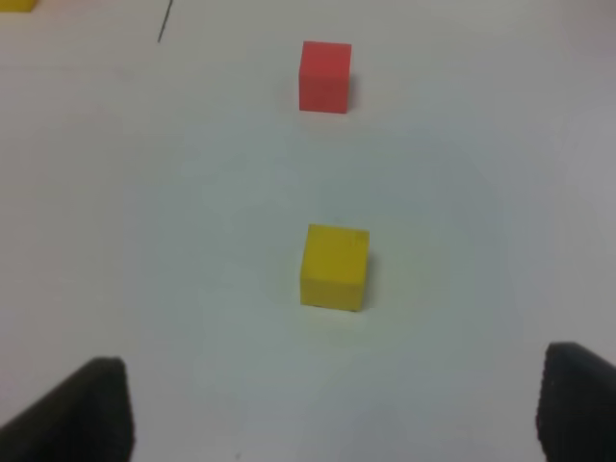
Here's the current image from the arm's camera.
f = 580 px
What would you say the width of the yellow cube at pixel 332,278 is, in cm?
4.0
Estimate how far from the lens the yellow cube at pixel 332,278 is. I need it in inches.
14.1
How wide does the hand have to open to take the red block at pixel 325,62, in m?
0.041
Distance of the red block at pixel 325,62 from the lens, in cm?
47.4
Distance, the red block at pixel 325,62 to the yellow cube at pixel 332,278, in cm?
20.4
